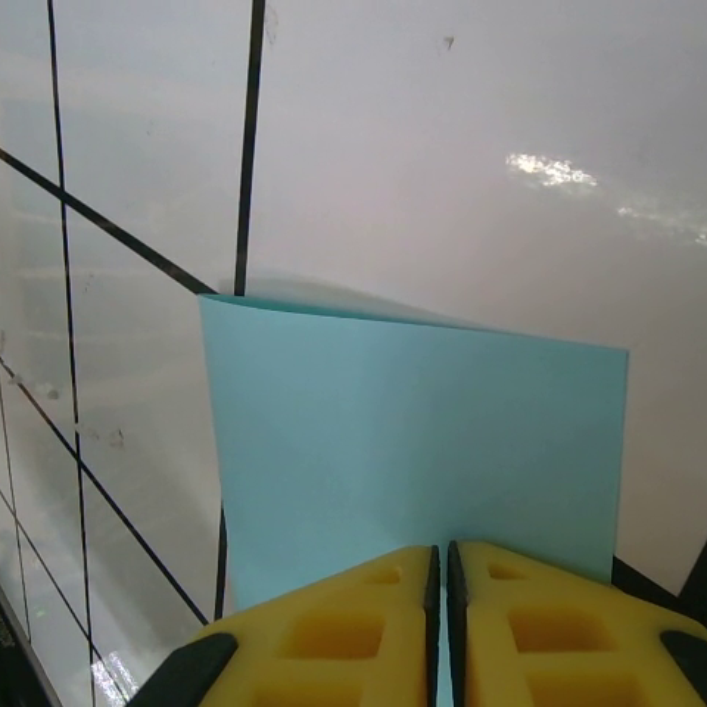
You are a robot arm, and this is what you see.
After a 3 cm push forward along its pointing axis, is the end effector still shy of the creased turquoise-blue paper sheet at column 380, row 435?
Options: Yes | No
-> No
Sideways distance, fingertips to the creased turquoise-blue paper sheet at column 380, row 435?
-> 1.1 cm to the left
